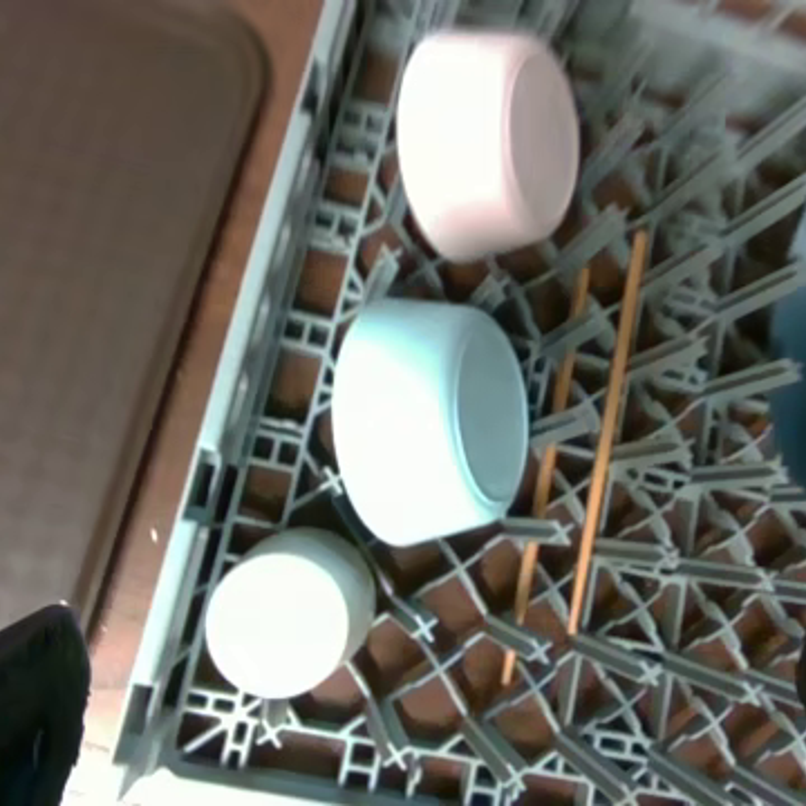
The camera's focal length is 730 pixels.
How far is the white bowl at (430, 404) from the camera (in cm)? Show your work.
Real size ≈ 10.4 cm
Edges: (429, 303), (429, 538)
Size in pixels = 538 - 303 = 235 px
Depth = focal length × real size / size in pixels = 730 × 10.4 / 235 = 32.3 cm
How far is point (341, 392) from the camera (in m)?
0.30
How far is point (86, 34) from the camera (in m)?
0.42
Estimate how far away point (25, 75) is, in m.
0.41
